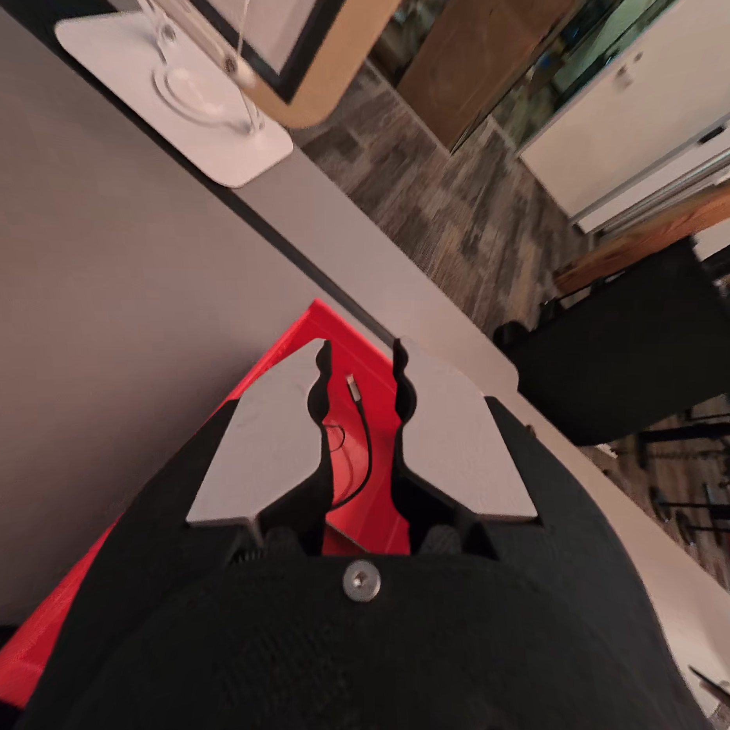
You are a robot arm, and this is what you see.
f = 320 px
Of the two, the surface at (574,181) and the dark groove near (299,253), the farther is the surface at (574,181).
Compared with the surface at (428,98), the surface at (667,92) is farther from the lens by 0.38 m.
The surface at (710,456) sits 3.24 m from the camera.
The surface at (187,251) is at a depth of 0.34 m.
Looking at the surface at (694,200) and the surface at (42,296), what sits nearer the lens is the surface at (42,296).
